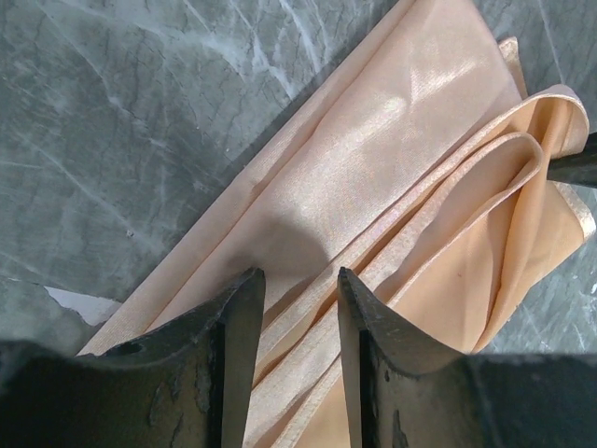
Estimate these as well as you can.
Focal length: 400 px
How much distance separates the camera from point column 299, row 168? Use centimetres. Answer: About 14.0 centimetres.
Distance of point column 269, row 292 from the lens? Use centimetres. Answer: Somewhere near 15.0 centimetres.
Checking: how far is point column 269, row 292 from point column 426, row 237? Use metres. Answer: Around 0.071 metres, point to point.
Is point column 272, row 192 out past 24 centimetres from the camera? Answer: nope
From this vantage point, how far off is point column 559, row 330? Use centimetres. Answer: It's roughly 25.9 centimetres from the lens.
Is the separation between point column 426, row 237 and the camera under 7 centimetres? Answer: nope
